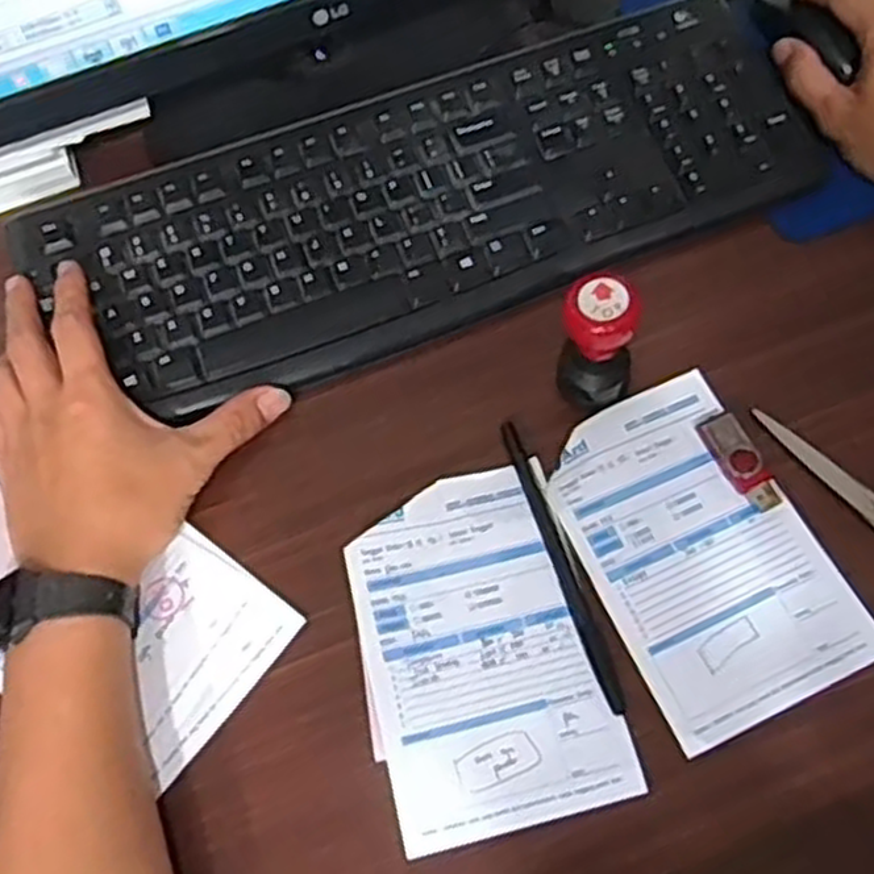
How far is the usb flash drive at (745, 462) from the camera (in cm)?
46.1
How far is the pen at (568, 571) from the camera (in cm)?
44.8
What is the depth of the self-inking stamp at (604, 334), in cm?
45.5
